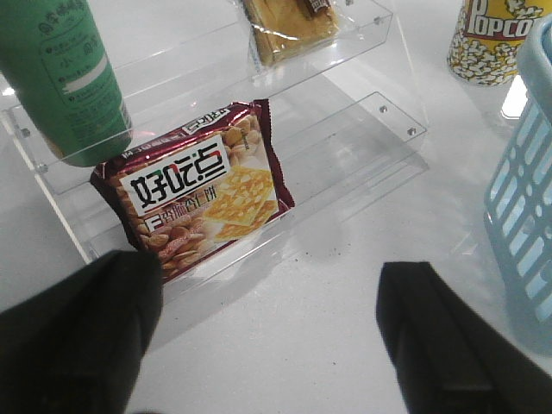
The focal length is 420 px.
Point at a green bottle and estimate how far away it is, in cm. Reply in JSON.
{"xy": [65, 78], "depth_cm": 27.0}
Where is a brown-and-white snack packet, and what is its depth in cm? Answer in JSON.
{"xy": [194, 194], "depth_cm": 33.1}
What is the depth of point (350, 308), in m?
0.367
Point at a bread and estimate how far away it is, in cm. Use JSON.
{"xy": [285, 26], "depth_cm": 36.5}
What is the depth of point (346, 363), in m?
0.340
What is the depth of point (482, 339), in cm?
7.9
